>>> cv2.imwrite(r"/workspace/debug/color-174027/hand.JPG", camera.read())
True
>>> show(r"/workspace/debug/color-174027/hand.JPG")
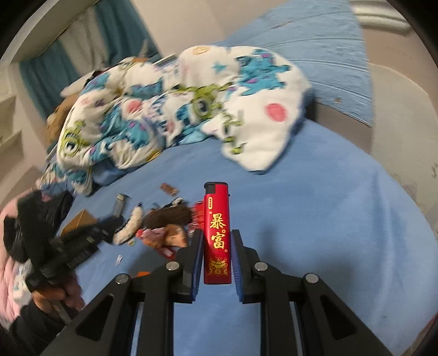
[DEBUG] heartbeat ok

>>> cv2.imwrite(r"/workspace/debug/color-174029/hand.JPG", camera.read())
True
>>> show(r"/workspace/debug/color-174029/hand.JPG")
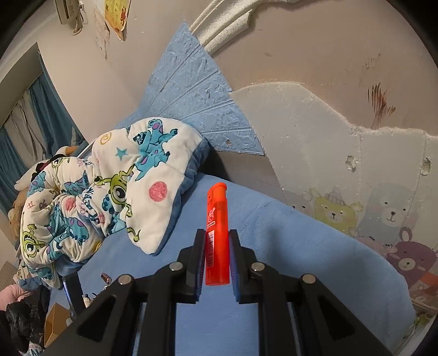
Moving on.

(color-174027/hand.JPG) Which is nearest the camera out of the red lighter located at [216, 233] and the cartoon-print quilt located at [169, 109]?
It looks like the red lighter is nearer.
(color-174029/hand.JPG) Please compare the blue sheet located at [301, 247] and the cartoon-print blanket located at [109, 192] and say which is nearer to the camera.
The nearer one is the blue sheet.
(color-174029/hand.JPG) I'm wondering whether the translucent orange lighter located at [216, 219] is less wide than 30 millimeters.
yes
